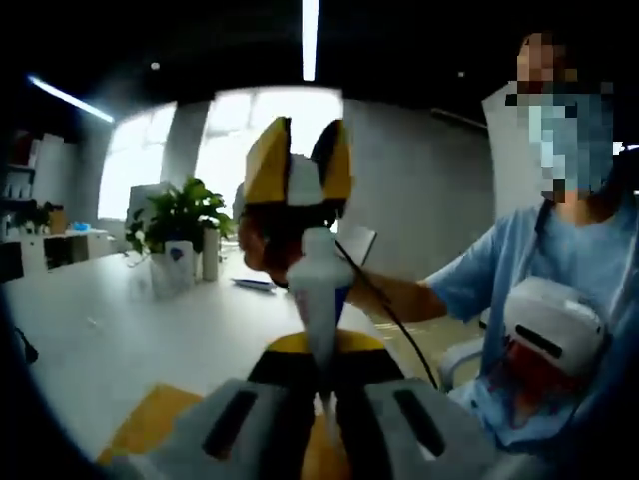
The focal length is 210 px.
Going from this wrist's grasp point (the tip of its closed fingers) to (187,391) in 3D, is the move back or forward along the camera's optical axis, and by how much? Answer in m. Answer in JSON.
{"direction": "forward", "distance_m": 0.033}

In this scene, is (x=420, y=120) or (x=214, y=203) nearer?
(x=214, y=203)

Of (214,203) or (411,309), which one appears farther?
(214,203)

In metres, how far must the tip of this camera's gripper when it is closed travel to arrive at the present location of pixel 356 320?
0.351

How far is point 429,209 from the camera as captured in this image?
241.3 cm

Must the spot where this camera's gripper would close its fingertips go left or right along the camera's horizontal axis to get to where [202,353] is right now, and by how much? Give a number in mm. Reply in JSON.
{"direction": "left", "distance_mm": 187}

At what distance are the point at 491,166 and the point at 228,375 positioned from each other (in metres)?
3.754

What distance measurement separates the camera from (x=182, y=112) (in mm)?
2087

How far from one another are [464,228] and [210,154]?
355.0 cm

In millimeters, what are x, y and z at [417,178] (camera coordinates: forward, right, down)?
(2387, 1161, -747)

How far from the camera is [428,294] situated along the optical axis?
343 mm

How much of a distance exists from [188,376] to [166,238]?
52.8cm

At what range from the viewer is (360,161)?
2358mm

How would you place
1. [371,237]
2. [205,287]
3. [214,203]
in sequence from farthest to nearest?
[371,237]
[214,203]
[205,287]

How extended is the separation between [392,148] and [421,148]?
0.425 metres

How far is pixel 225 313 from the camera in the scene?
40.1cm

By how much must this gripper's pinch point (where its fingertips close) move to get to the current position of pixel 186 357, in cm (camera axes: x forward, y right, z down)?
(9.7, -20.4, 12.7)

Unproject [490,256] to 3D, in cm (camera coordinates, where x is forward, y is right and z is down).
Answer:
(27.7, 28.4, 3.2)

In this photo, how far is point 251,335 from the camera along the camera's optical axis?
0.333m

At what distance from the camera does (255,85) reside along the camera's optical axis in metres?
2.173

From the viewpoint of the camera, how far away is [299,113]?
2316mm

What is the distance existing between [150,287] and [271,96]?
8.960 ft

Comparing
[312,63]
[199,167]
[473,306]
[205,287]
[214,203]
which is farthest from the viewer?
[199,167]

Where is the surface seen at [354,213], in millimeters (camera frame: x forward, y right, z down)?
(2391, 337, -281)

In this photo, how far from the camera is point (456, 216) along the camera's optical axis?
243.5 centimetres

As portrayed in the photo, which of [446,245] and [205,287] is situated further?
[446,245]

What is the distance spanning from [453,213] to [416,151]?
960 mm
